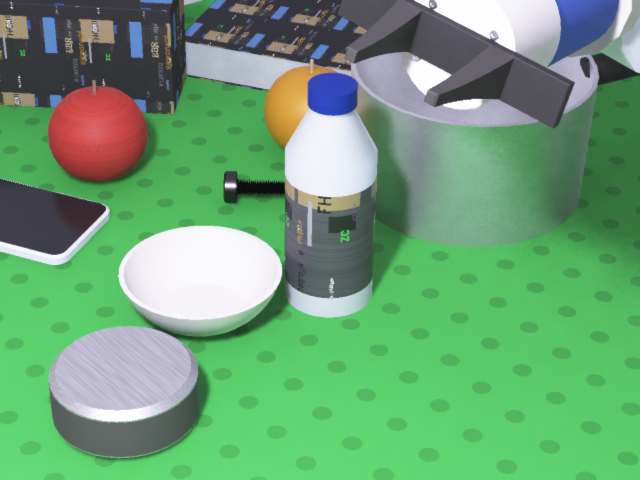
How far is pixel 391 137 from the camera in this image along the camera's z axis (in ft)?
3.343

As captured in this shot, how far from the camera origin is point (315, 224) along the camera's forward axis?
3.068ft

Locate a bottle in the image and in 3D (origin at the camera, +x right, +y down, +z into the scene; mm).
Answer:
(330, 203), at (6, -22, 925)

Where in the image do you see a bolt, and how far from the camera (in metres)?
(248,187), 1.076 metres

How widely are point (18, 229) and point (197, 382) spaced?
22.9 cm

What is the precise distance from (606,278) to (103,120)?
0.360 meters

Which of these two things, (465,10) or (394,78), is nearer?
(465,10)

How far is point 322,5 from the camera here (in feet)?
4.199

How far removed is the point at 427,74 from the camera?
0.733 m

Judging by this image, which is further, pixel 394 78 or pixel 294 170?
pixel 394 78

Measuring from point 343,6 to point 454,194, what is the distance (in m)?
0.301

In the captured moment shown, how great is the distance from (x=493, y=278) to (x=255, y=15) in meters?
0.368

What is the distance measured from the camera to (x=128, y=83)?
1.175 metres

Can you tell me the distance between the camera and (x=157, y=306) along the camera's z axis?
3.185ft

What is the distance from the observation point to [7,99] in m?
1.192

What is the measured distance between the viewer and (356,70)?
3.440ft

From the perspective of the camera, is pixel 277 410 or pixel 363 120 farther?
pixel 363 120

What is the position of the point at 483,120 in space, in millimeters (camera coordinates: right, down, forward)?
(125, -91, 1169)

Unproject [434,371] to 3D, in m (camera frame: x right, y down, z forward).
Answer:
(0.069, 0.080, 0.929)
